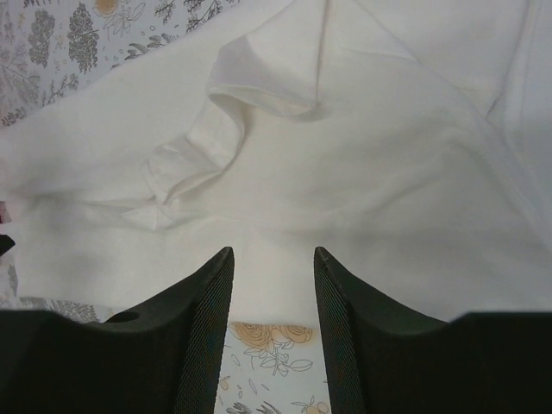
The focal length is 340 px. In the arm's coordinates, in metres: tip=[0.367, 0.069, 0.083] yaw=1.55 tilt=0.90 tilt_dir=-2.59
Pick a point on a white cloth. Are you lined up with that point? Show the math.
White cloth: at (366, 159)
Where the gripper would land if lowered vertically: (336, 228)
Gap right in the picture: about 0.017 m
Gap up in the picture: about 0.040 m
Picture right, in the arm's axes = (cos(yaw), sin(yaw)) = (cos(1.55), sin(1.55)) = (0.021, 1.000)
Picture up, in the arm's axes = (-sin(yaw), cos(yaw)) = (-1.000, 0.021)
Move = gap right * picture right + gap up * picture up = 0.017 * (0.021, 1.000) + 0.040 * (-1.000, 0.021) = (-0.040, 0.018) m
Goal = tip + move = (0.367, 0.069) + (-0.040, 0.018) = (0.327, 0.087) m
Length of the move = sqrt((-0.040)^2 + 0.018^2) = 0.044 m
Lined up (within 0.02 m)? 0.044 >= 0.02, so no
